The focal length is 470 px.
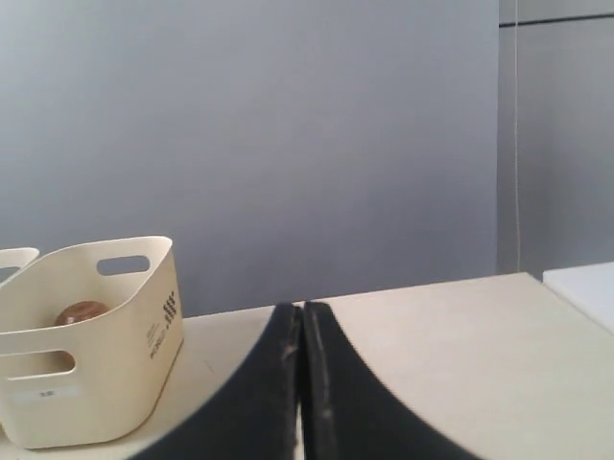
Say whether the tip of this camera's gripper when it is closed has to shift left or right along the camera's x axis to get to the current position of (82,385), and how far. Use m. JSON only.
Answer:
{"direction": "left", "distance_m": 0.215}

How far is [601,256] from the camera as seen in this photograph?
3.432ft

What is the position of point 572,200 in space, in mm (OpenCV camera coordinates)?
(564, -18, 1010)

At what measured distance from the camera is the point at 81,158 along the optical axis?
95.7cm

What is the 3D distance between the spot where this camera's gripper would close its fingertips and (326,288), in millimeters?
943

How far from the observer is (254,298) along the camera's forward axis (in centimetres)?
105.4

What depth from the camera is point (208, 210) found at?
0.99 m

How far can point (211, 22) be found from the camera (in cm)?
89.4

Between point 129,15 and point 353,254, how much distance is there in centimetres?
64.5

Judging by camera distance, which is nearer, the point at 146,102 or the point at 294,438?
the point at 294,438

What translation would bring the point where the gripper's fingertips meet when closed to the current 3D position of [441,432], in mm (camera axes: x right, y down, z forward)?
(130, 181, 333)

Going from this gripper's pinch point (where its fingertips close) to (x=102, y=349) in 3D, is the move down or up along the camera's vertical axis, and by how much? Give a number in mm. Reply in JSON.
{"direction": "down", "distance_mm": 102}

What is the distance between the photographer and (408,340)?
604 millimetres

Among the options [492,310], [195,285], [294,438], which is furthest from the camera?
[195,285]

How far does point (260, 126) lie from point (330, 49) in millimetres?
202

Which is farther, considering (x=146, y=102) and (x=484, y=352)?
(x=146, y=102)

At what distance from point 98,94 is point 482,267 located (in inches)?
34.34

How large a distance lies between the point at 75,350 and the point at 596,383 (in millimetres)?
519

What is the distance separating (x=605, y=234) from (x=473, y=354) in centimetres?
66.3

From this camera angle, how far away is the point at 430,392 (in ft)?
1.67

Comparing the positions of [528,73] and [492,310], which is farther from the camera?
[528,73]

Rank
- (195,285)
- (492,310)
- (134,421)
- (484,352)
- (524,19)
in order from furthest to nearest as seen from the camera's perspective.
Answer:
(195,285)
(524,19)
(492,310)
(484,352)
(134,421)

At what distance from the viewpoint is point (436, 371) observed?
0.54m

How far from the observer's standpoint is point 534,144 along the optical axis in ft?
3.19

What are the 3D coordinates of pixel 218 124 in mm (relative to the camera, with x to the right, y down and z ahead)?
(-174, -170, 945)

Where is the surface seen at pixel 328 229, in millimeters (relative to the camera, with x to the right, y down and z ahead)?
(49, 43, 1011)

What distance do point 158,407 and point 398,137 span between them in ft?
2.18
